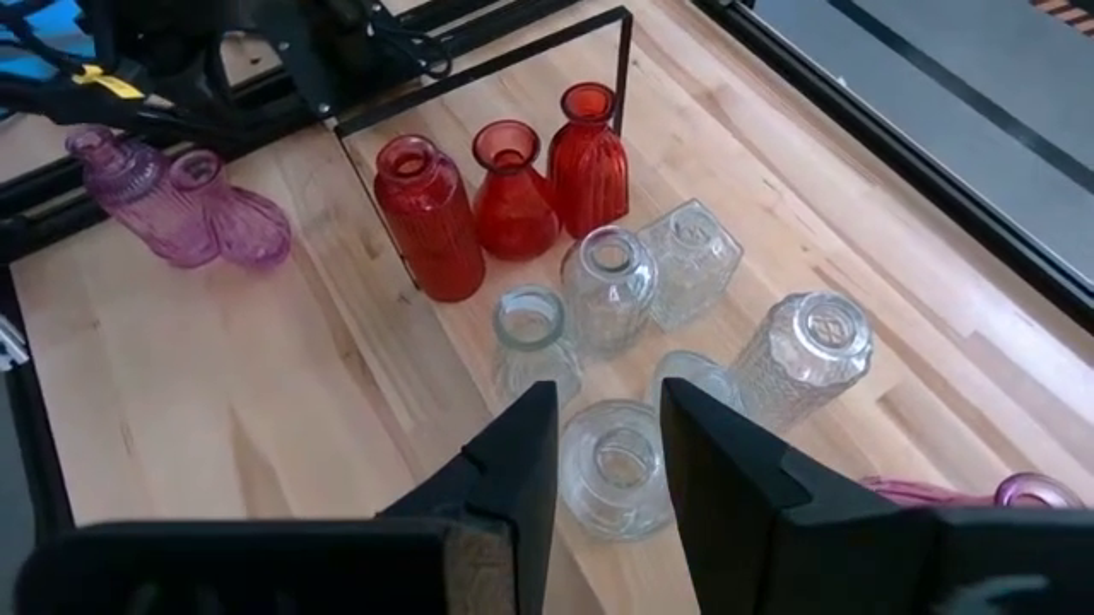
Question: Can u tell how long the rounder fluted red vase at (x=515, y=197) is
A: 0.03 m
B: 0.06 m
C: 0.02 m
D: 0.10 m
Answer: D

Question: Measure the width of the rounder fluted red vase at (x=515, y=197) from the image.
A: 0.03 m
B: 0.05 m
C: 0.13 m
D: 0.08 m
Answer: B

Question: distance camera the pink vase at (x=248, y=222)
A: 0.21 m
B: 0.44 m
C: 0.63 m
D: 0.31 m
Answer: B

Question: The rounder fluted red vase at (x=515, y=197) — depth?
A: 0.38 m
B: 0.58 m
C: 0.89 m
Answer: A

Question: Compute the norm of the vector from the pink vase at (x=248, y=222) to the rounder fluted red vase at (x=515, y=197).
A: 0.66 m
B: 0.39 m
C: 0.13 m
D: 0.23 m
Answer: D

